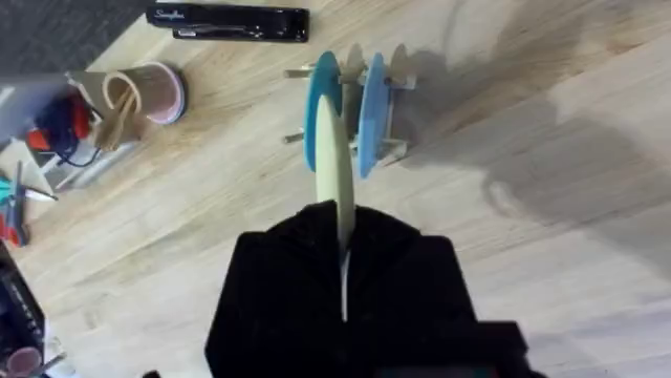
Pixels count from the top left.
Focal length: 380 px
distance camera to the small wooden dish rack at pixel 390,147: 41.2 cm
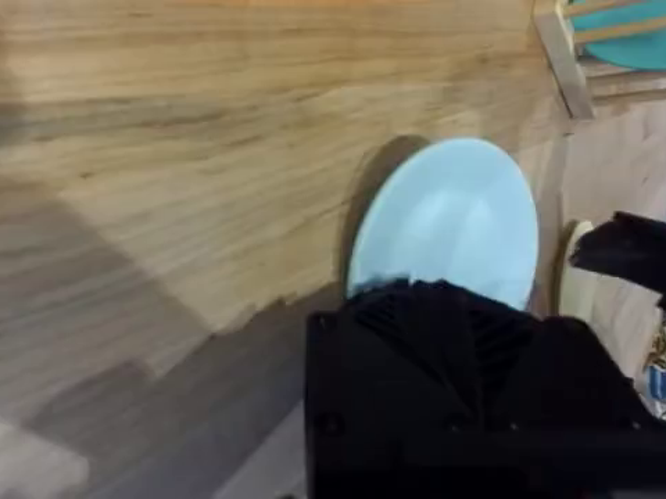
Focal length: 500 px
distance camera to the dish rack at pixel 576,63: 36.3 cm
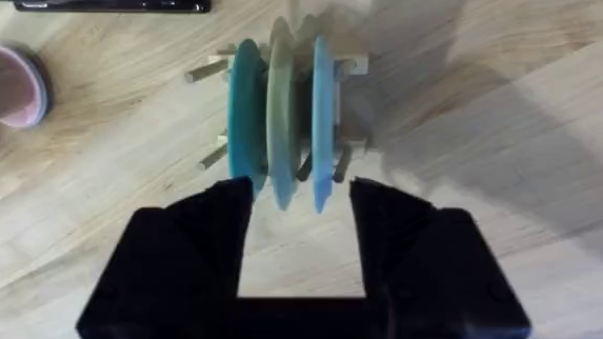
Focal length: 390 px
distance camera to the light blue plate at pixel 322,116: 20.8 cm
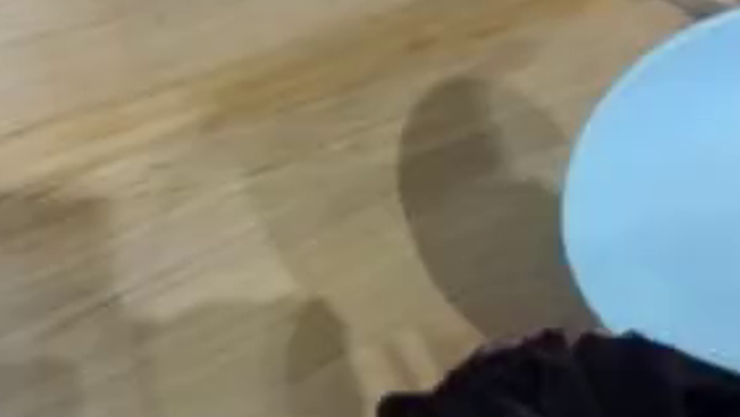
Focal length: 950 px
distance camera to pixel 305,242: 34.3 cm
